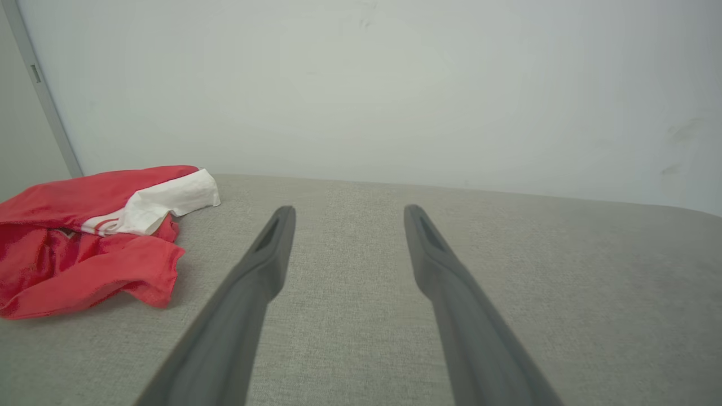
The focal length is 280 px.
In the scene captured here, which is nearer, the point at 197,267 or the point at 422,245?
the point at 422,245

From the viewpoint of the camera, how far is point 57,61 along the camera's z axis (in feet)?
1.855

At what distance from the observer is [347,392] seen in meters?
0.188

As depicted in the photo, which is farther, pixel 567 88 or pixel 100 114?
pixel 100 114

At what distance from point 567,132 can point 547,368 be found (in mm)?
570

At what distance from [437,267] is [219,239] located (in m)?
0.303

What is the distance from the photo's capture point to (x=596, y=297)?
266mm

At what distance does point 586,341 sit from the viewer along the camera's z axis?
0.734 feet

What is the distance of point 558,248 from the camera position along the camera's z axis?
13.07 inches

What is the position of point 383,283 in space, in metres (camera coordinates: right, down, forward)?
(0.024, 0.087, 0.268)

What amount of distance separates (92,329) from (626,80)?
0.903 meters

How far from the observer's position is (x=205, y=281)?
0.262 m

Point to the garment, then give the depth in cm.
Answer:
(85, 242), 25.7 cm

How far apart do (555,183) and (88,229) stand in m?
0.838

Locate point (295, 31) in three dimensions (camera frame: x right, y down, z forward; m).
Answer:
(-0.120, -0.314, 0.526)

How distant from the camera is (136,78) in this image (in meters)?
0.580

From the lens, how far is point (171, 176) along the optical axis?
375 mm
